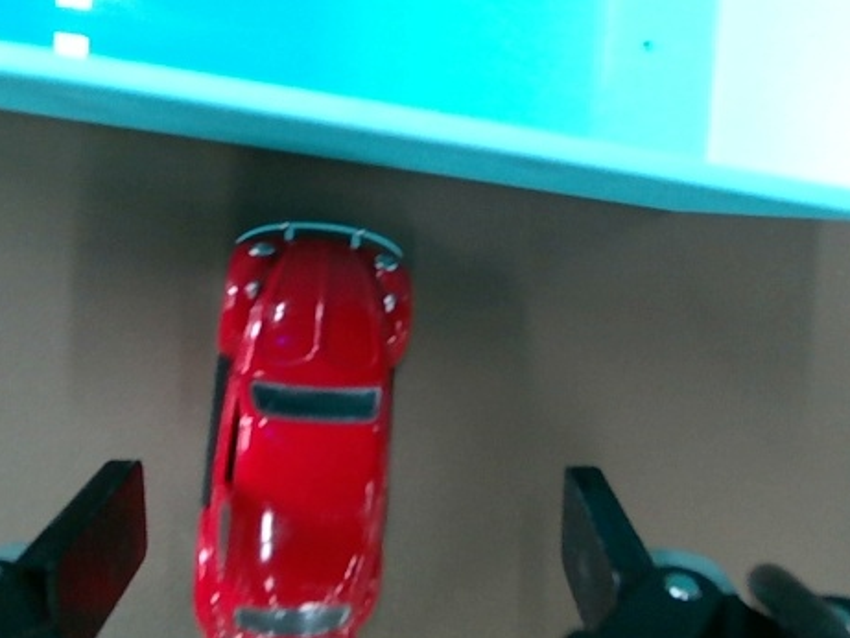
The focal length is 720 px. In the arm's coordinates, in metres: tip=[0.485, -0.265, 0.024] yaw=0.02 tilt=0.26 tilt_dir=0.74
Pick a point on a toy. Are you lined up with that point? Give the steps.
Toy: at (301, 447)
Where the gripper would land: (359, 480)
Offset right in the image ≈ -0.014 m
Offset up in the image ≈ 0.008 m
Image right, in the arm's axes = (cos(yaw), sin(yaw)) = (cos(0.02), sin(0.02)) = (1.000, 0.020)
Image up, in the arm's axes = (-sin(yaw), cos(yaw)) = (-0.020, 1.000)
Move = offset right * image right + offset up * image up = -0.014 * (1.000, 0.020) + 0.008 * (-0.020, 1.000) = (-0.014, 0.008) m
Goal = tip + move = (0.485, -0.265) + (-0.014, 0.008) = (0.471, -0.257) m
Distance to move = sqrt((-0.014)^2 + 0.008^2) = 0.016 m
Lined up (within 0.02 m)? 0.016 < 0.02, so yes
